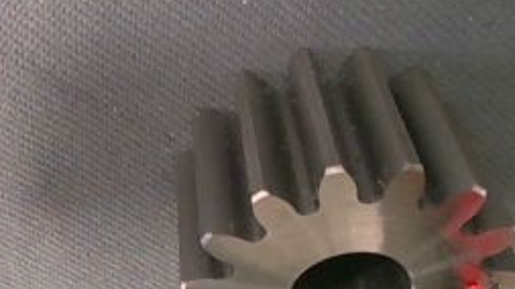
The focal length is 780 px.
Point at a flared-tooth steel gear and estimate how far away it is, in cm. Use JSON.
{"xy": [338, 220], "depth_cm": 8.9}
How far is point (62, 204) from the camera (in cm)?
11.9
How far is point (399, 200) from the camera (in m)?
0.09
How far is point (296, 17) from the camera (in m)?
0.10
